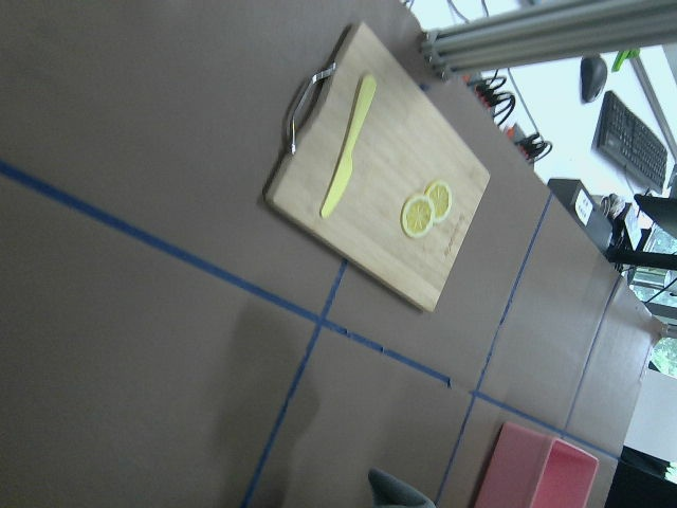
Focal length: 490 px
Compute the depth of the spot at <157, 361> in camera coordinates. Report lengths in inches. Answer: 19.6in
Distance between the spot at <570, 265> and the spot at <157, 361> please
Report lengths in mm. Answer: 853mm
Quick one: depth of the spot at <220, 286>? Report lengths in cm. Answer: 53.0cm
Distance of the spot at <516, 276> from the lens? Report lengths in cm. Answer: 90.0cm
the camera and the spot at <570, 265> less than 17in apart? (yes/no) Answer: no
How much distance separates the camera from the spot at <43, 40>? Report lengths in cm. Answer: 39.8cm
